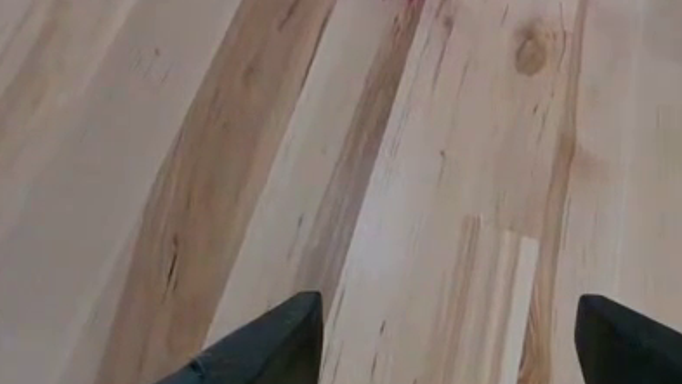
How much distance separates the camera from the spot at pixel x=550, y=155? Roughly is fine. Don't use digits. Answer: Twenty-nine centimetres.
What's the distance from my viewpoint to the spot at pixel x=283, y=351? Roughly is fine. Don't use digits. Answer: Eight centimetres.
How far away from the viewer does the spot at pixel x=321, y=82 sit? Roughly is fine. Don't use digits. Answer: Twenty-eight centimetres.
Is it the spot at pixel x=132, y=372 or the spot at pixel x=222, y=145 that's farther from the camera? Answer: The spot at pixel x=222, y=145.
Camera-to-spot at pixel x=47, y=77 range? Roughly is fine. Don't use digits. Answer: Twenty-seven centimetres.
